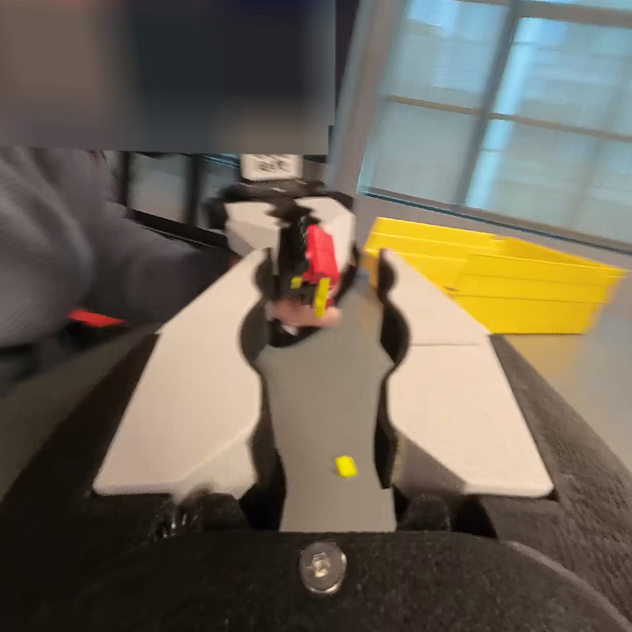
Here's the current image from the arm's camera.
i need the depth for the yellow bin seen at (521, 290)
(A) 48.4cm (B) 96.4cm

A

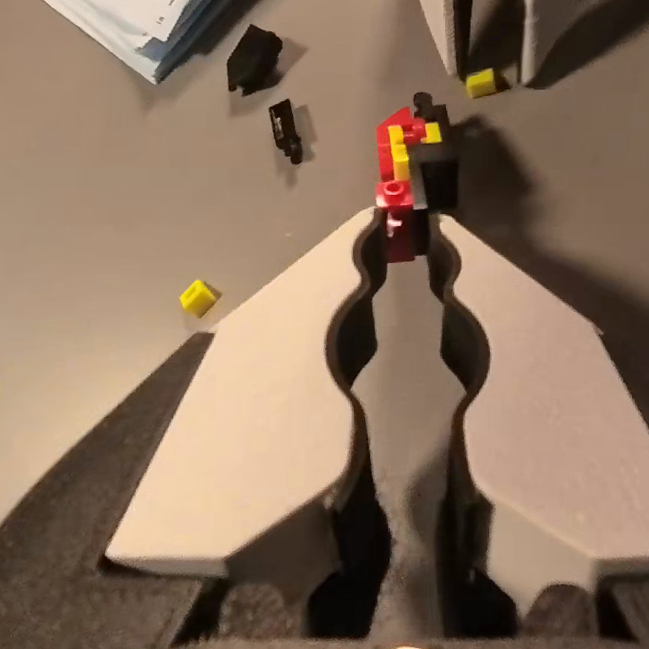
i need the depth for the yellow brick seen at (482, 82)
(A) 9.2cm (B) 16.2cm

B

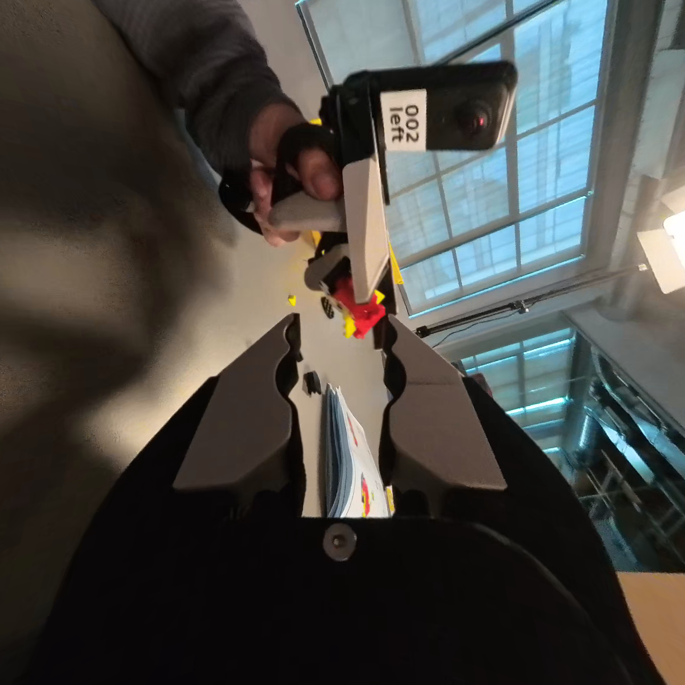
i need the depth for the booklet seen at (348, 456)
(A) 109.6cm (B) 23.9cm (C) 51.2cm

B

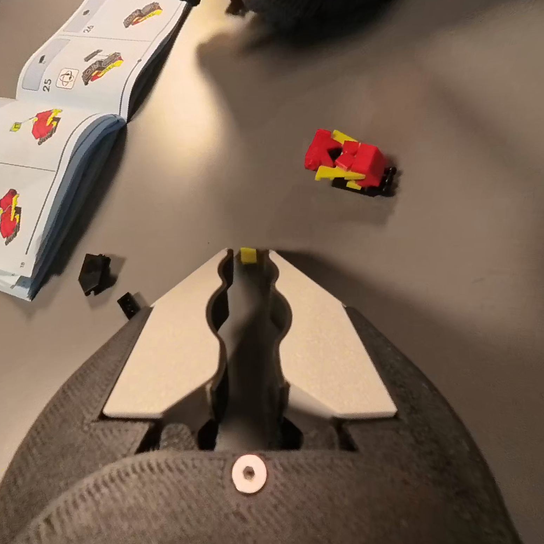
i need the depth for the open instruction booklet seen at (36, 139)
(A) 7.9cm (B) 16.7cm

B

